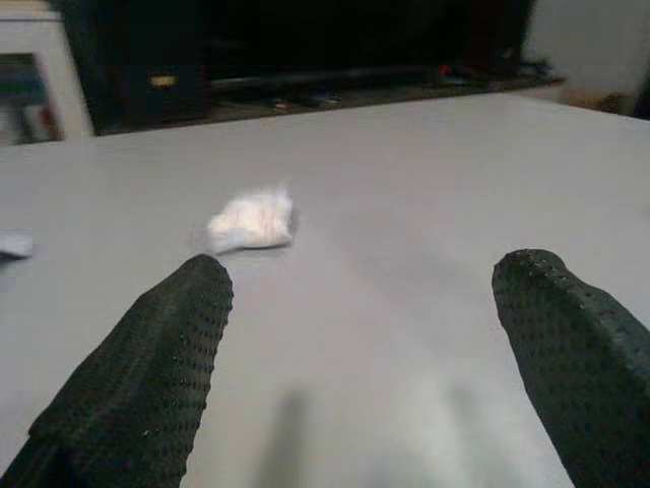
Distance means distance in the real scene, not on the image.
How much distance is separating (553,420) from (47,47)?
1.131 meters

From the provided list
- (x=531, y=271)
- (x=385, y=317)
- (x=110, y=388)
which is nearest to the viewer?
(x=110, y=388)

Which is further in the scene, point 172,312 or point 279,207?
point 279,207

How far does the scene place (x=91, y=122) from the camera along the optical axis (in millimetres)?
1024

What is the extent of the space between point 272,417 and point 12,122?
1.108 meters

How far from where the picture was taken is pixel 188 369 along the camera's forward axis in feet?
0.240

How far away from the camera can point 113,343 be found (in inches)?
2.55

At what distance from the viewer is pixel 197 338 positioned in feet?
0.256

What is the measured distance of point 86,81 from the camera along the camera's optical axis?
102.6cm

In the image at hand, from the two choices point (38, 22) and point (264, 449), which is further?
point (38, 22)

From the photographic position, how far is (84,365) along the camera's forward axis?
62 millimetres

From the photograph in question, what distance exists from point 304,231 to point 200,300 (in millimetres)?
259

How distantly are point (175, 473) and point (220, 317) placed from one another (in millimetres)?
33

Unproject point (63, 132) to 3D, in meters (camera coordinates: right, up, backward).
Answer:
(-0.624, 0.257, -0.959)

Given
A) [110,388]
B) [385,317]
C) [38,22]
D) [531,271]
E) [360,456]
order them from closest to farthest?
1. [110,388]
2. [531,271]
3. [360,456]
4. [385,317]
5. [38,22]

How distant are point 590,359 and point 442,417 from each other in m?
0.137

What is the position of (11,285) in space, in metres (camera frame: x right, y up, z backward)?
(-0.210, -0.029, -0.270)

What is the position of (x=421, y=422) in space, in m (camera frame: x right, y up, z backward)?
(0.042, -0.082, -0.186)

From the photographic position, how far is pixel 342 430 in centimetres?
18.4

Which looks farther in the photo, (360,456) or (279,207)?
(279,207)

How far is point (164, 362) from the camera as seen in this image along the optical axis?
0.064 m

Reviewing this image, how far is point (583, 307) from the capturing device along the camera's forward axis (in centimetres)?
6.9

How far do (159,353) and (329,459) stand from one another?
0.134 metres
